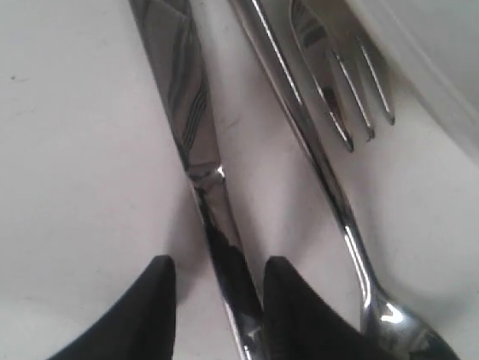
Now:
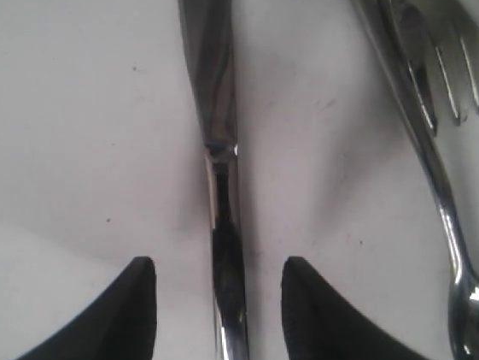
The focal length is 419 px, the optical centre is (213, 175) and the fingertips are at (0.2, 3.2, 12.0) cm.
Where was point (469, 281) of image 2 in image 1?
[377, 300]
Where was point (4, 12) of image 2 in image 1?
out of view
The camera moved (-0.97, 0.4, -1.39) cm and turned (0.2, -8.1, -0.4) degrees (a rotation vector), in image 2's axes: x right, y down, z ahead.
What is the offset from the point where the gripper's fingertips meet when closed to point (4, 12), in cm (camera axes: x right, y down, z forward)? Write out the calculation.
Same point in image 1: out of view, so can't triangulate
Estimated depth ≈ 13.8 cm
Right of the camera = (x − centre x) × depth ÷ focal length = (4 − 213) × 13.8 ÷ 419 = -6.9 cm
Down from the camera = (y − centre y) × depth ÷ focal length = (12 − 175) × 13.8 ÷ 419 = -5.4 cm
From the fingertips = (right, down, depth) − fingertips = (-6.9, -5.4, 13.8) − (0.2, 3.2, 12.0) = (-7.1, -8.6, 1.8) cm
Between the fingers? no
